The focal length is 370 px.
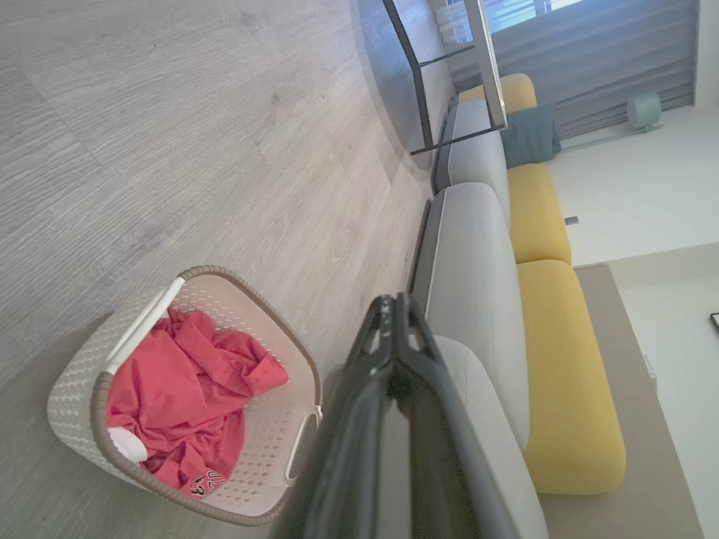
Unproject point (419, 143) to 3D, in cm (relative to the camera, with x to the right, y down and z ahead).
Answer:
(32.7, -70.3, 197.2)

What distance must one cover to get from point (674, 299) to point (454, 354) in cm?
246.7

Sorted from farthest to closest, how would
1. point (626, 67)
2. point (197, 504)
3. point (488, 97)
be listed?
point (626, 67) → point (488, 97) → point (197, 504)

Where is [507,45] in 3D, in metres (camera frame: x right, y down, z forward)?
(1.462, -2.246, 3.380)

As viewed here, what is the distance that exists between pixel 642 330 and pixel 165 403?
2734mm

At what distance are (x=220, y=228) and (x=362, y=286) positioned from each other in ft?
1.655

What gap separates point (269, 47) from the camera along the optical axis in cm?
88.6

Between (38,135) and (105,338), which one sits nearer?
(105,338)

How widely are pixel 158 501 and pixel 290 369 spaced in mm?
227

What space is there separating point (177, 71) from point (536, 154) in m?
3.019

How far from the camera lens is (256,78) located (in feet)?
2.705

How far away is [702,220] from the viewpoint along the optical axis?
2243 millimetres

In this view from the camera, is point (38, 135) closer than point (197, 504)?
No

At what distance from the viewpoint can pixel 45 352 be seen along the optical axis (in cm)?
42.2

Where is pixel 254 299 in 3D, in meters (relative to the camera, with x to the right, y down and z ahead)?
(-0.141, 0.039, 0.512)

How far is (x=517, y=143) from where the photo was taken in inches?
114.20

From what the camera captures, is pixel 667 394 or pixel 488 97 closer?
pixel 488 97

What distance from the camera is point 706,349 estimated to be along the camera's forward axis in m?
1.940

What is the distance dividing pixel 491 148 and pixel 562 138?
7.491 feet

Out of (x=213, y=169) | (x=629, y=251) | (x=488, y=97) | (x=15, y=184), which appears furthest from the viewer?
(x=629, y=251)

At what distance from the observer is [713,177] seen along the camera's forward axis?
8.115 feet

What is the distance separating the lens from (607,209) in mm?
2724

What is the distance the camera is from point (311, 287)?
875 millimetres
